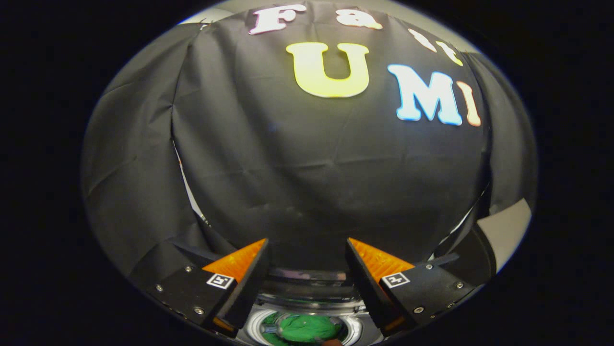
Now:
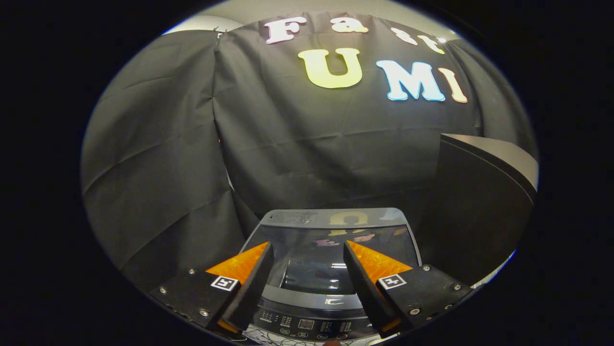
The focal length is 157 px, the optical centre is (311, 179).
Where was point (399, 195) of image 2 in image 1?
[390, 228]
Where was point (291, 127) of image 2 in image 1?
[267, 149]
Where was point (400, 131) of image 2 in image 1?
[405, 160]
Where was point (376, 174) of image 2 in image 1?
[368, 209]
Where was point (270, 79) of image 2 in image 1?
[245, 81]
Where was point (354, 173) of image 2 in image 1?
[342, 208]
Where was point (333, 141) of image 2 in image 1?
[320, 169]
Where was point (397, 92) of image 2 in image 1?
[409, 109]
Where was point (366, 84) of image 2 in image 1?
[372, 95]
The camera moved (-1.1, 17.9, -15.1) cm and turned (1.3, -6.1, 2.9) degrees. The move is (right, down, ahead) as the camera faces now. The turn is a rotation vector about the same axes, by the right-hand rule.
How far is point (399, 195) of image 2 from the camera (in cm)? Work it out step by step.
In image 1: (390, 228)
Lens distortion: too large to triangulate
Depth ~ 78.6 cm
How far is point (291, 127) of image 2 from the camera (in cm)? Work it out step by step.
In image 1: (267, 149)
Lens distortion: too large to triangulate
Depth ~ 70.6 cm
